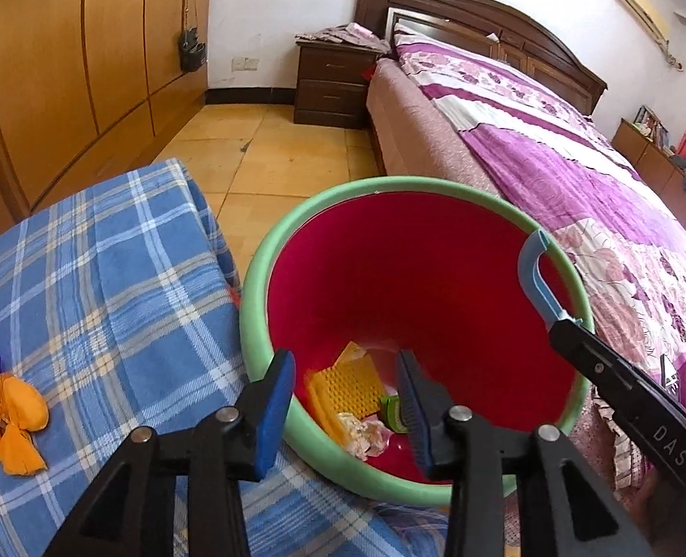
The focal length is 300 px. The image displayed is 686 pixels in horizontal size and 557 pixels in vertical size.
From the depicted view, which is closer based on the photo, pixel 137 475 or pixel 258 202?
pixel 137 475

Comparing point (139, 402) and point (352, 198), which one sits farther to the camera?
point (352, 198)

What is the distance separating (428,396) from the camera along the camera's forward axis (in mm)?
86

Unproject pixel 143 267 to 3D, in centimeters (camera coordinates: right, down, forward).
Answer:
(-14.7, -0.8, 18.7)

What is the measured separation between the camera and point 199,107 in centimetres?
159.5

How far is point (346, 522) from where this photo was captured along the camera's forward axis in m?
0.11

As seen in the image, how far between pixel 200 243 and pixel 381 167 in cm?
118.4

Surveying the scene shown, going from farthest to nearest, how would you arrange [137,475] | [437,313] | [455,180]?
1. [455,180]
2. [437,313]
3. [137,475]

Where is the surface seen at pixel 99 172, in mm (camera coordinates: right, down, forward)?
(-872, -378, 766)

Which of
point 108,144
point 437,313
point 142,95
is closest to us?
point 437,313

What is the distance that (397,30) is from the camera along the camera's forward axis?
1.28m

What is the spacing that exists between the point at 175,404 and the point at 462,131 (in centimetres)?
83.4

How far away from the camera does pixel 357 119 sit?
1595 millimetres

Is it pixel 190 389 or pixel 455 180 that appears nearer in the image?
pixel 190 389

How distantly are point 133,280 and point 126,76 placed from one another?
1.18m

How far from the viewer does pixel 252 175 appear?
1.23m

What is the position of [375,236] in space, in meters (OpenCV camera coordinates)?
(0.029, -0.039, 0.273)

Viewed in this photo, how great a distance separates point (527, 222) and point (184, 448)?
272 millimetres

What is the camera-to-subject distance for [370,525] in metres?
0.11

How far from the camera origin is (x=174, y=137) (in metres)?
1.38

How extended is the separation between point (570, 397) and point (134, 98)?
1.47 m

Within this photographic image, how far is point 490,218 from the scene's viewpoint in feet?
0.80

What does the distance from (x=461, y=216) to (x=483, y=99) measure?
3.448 feet
